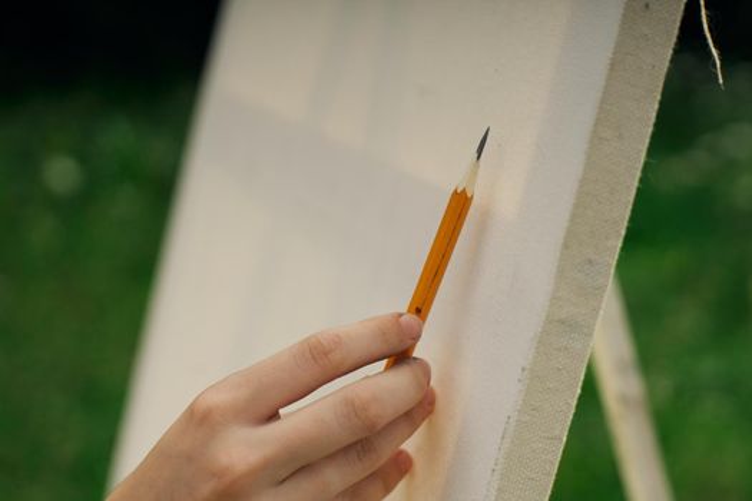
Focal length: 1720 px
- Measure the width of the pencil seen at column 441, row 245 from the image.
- 0.3 in
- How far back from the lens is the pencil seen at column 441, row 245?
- 24.2 in
